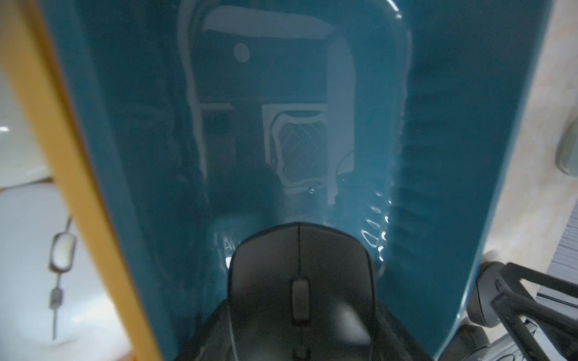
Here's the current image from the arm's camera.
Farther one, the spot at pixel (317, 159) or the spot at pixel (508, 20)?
spot at pixel (317, 159)
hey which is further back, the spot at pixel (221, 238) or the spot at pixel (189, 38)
spot at pixel (221, 238)
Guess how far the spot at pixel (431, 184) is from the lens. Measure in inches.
4.8
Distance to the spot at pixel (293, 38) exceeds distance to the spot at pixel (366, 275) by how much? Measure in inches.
1.2
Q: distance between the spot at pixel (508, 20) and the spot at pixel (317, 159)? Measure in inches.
3.8
